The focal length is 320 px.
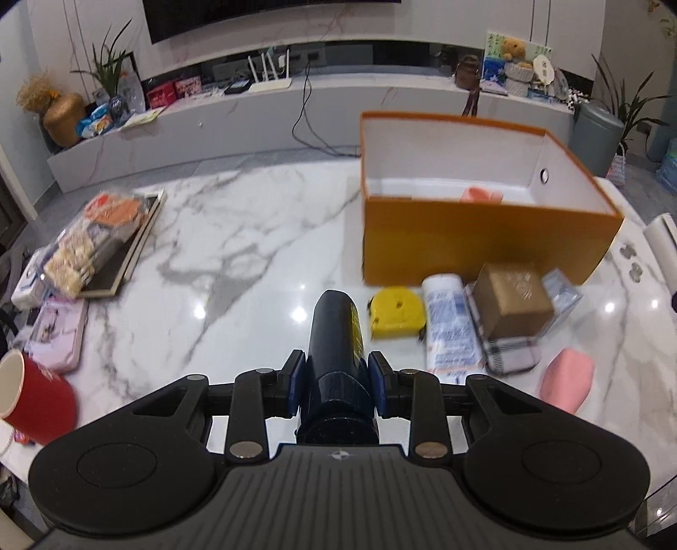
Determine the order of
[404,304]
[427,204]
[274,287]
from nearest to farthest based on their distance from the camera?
1. [427,204]
2. [404,304]
3. [274,287]

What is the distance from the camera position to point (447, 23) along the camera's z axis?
3.379 ft

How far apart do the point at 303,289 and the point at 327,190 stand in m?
0.19

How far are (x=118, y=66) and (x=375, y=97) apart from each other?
1.37 m

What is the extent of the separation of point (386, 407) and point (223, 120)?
149.9cm

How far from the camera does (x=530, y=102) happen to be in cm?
108.5

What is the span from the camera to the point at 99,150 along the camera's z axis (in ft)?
4.25

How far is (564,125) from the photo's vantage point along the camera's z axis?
111.6cm

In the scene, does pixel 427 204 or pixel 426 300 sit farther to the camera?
pixel 426 300

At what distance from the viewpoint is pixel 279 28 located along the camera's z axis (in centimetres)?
110.1

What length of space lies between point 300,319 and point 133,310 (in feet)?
0.71

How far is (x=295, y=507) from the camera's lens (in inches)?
1.74

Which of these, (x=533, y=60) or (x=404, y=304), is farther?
(x=533, y=60)

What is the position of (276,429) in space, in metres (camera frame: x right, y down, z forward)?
(-0.052, 0.123, 0.242)

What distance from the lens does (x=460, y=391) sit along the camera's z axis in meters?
0.09

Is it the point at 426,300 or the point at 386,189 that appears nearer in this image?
the point at 426,300

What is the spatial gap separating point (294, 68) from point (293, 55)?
7.1 centimetres

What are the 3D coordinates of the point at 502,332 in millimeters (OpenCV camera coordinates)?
(145, 44, 252)

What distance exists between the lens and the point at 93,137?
124.8 cm

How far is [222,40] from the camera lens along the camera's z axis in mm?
1128

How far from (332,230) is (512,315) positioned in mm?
243

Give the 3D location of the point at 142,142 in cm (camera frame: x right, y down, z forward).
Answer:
(-102.6, -73.3, 129.7)

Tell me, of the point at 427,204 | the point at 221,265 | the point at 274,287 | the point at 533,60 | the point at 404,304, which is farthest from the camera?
the point at 533,60
